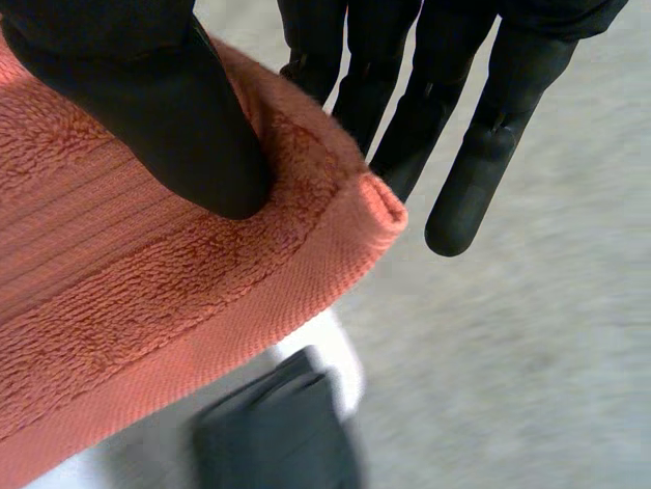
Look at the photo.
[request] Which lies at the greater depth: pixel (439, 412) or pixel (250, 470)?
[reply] Pixel (439, 412) is more distant.
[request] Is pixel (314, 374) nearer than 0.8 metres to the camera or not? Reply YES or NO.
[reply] YES.
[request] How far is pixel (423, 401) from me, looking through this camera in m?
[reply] Looks like 0.713 metres.
